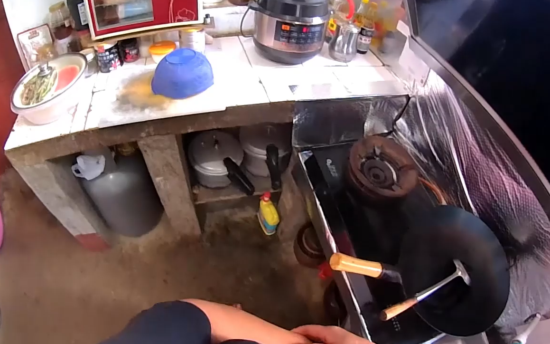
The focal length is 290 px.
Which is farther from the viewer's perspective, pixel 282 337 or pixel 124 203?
pixel 124 203

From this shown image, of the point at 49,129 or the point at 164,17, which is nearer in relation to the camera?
the point at 49,129

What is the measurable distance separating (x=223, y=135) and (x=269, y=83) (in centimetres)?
38.2

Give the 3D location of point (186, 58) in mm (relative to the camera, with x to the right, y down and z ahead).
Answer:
(-280, -355, 841)

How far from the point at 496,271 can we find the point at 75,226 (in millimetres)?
1718

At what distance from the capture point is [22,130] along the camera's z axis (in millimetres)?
744

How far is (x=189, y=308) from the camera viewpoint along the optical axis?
34.8cm

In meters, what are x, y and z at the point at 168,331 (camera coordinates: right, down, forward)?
(-0.115, 0.173, 0.266)

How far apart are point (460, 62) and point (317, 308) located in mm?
1375

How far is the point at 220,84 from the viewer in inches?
36.47

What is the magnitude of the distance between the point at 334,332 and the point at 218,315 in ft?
0.632

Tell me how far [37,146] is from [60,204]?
35.1 cm

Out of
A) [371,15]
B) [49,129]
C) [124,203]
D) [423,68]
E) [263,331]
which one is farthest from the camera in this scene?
[124,203]

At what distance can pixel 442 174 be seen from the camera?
3.207 feet

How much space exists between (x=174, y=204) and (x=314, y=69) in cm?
83.4

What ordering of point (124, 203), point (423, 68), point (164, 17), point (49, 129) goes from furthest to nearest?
1. point (124, 203)
2. point (423, 68)
3. point (164, 17)
4. point (49, 129)

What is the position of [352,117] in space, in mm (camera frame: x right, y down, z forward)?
(296, -209, 1075)

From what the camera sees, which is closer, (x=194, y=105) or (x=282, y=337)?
(x=282, y=337)

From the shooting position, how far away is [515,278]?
0.655 metres

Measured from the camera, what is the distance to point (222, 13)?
43.32 inches

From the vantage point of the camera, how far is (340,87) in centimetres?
113.9

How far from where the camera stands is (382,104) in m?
1.088

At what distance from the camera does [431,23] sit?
3.284 ft
